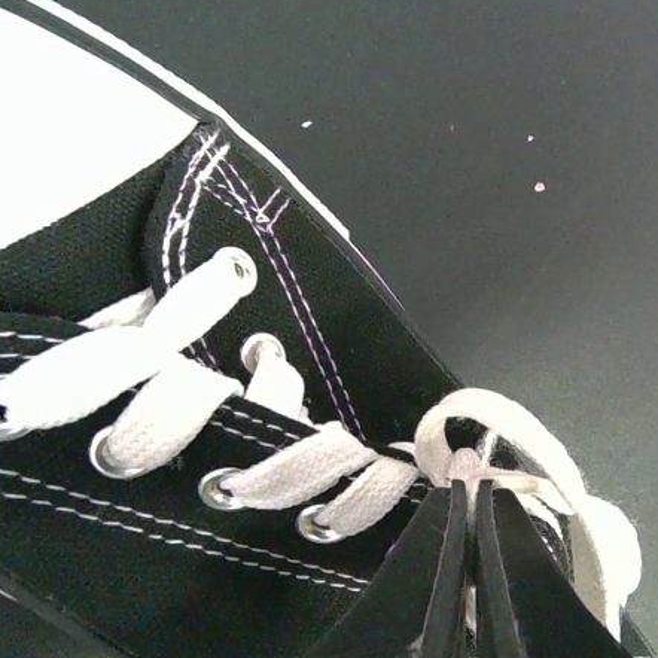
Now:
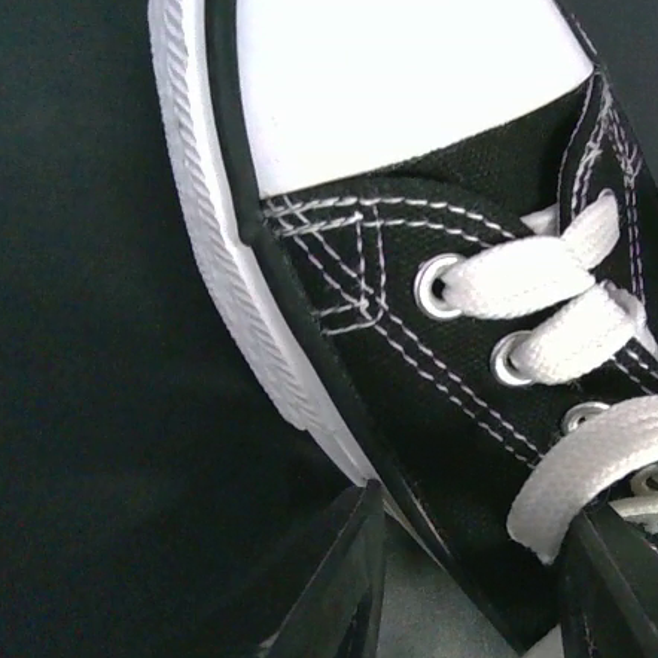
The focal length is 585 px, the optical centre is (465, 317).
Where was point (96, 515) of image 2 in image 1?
out of view
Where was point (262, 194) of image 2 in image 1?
out of view
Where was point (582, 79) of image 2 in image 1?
[174, 146]
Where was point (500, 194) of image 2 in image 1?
[61, 295]
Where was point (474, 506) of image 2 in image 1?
[132, 601]
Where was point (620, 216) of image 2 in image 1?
[257, 267]
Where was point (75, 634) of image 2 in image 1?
out of view
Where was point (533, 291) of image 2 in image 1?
[93, 388]
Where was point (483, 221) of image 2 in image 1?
[14, 336]
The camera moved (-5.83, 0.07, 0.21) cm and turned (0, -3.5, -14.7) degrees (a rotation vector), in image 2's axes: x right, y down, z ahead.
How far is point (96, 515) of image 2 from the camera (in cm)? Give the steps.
Same point in image 1: out of view, so can't triangulate
Estimated depth ≈ 9.1 cm
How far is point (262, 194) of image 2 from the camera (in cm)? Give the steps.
Same point in image 1: out of view, so can't triangulate
Estimated depth ≈ 7.7 cm
